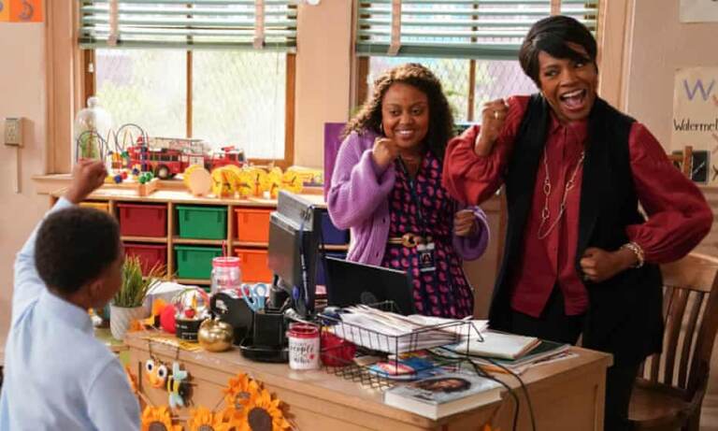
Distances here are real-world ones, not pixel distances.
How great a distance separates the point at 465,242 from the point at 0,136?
2479 millimetres

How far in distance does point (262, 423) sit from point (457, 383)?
44 centimetres

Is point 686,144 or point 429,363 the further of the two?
point 686,144

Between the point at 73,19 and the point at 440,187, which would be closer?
the point at 440,187

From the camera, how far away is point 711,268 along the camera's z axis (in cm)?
247

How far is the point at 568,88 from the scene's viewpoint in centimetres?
214

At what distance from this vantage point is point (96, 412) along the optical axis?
1.40m

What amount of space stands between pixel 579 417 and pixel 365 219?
827 millimetres

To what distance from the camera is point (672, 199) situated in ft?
6.92

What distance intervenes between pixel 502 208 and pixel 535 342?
64.5 inches

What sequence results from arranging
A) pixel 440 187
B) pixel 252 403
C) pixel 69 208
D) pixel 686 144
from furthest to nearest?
pixel 686 144, pixel 440 187, pixel 252 403, pixel 69 208

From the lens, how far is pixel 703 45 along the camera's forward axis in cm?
363

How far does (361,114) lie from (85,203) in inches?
66.1

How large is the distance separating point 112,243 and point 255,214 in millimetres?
2257

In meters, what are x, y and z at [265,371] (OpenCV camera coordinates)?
(-0.20, 0.33, 1.88)

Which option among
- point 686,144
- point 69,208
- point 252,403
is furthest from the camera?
point 686,144

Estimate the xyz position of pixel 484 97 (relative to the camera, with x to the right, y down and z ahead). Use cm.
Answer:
(59, -55, 413)

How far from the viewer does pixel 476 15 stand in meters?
3.97

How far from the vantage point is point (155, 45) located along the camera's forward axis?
4145 millimetres

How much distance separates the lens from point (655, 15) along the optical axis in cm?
363

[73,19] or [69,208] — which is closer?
[69,208]

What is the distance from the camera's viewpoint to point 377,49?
13.2 ft

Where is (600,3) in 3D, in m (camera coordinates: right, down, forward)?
(1.06, -0.93, 3.88)
